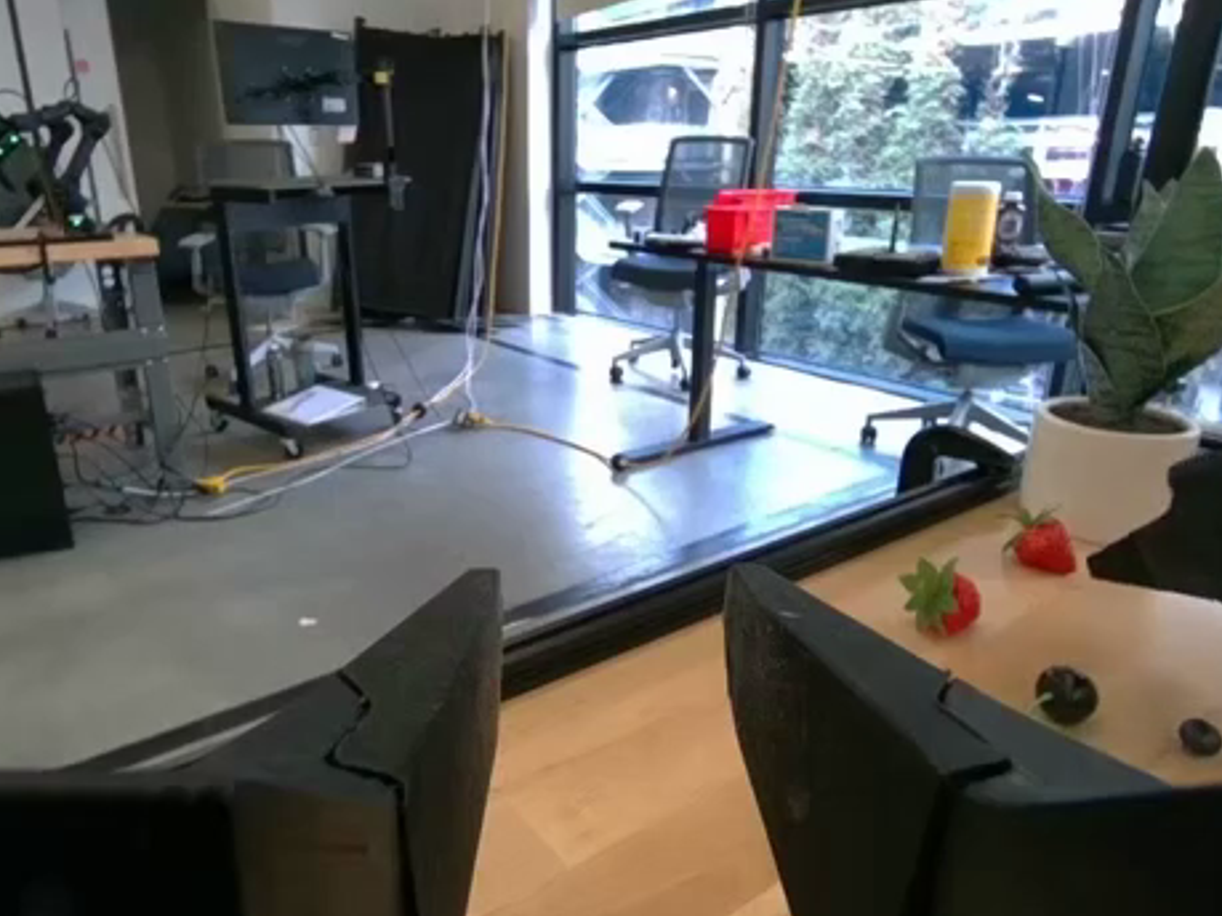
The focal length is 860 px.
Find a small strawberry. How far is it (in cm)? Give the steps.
Pixel: (943, 603)
Edges: (918, 564), (963, 630)
Size in pixels = √((963 - 918)² + (630 - 564)²) = 80 px
True size ≈ 4.1 cm
Distance from the camera = focal length · true size / size in pixels = 860 · 4.1 / 80 = 44.1 cm
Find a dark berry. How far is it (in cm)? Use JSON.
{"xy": [1068, 696], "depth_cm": 38.5}
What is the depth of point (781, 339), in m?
3.849
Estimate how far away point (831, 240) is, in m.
2.250
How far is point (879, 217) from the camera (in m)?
3.536
